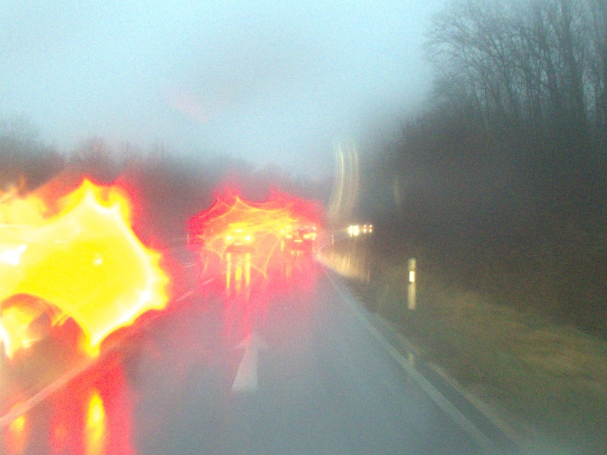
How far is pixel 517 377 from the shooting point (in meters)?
9.04

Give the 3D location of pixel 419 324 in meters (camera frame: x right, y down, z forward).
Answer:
(1.91, 1.52, 14.12)

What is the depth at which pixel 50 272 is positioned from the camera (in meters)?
11.2

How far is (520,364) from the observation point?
9588mm

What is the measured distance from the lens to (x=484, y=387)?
340 inches

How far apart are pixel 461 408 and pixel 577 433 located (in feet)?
4.34

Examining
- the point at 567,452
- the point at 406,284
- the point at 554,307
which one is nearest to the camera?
the point at 567,452

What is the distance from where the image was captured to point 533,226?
23.0 meters

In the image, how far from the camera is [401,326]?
13.9m

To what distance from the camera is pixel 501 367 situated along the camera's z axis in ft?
31.4

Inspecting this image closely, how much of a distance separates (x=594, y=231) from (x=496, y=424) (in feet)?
43.6

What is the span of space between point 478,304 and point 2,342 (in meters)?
9.47

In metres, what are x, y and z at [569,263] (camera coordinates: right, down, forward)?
(6.38, 0.82, 20.60)

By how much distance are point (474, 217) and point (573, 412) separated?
88.2 feet

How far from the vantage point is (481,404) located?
782 centimetres

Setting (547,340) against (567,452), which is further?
(547,340)

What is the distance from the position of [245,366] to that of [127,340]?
2298mm

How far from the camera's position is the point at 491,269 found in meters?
27.4

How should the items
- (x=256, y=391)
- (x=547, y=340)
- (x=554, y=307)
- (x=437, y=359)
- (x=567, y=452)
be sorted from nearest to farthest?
(x=567, y=452)
(x=256, y=391)
(x=437, y=359)
(x=547, y=340)
(x=554, y=307)

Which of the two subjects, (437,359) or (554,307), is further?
(554,307)

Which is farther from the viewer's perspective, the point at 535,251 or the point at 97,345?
the point at 535,251

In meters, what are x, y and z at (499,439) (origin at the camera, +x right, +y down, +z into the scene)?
(1.48, 1.53, 6.48)

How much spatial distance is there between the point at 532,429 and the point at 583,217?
16.5 m
